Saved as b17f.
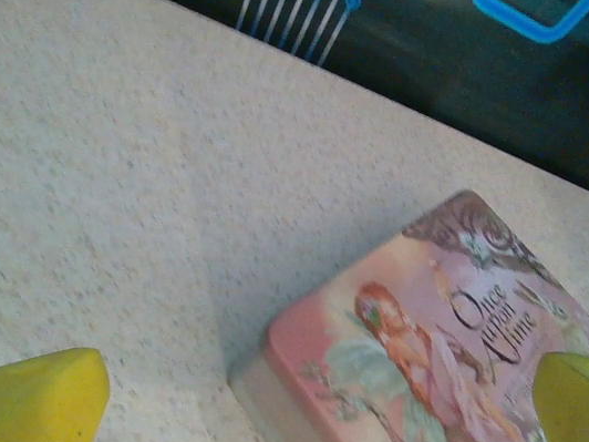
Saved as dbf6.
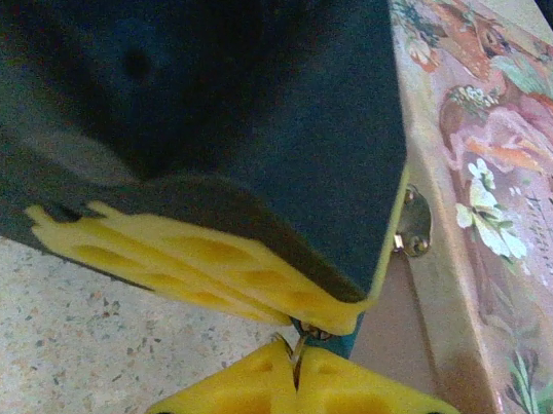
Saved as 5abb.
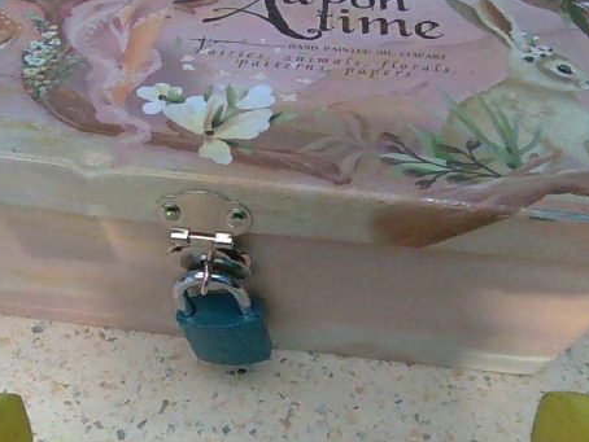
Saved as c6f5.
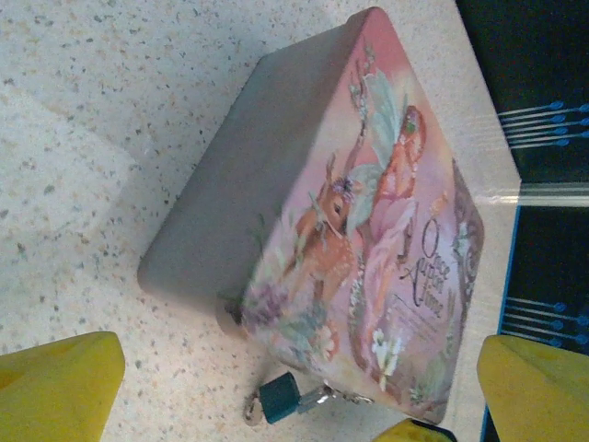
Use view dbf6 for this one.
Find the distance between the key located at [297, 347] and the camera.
3.5 in

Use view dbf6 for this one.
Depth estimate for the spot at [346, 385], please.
2.8 in

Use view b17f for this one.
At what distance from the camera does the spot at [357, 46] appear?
21.0 in

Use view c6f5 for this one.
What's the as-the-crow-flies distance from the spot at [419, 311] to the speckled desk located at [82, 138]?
8.5 in

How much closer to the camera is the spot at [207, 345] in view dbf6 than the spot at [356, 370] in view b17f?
3.1 in

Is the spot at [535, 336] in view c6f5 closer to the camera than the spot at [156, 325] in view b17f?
no

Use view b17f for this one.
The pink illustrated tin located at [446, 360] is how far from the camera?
10.1 in

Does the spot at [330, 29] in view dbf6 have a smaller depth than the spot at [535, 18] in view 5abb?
yes

